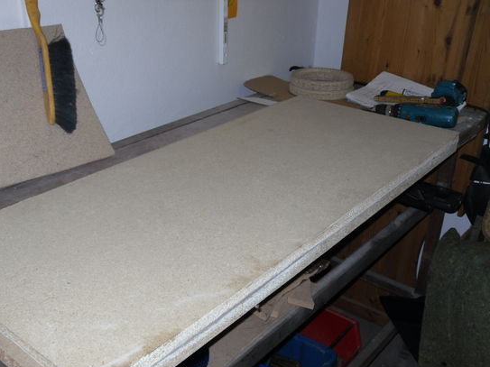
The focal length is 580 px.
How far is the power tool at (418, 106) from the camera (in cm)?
177.2
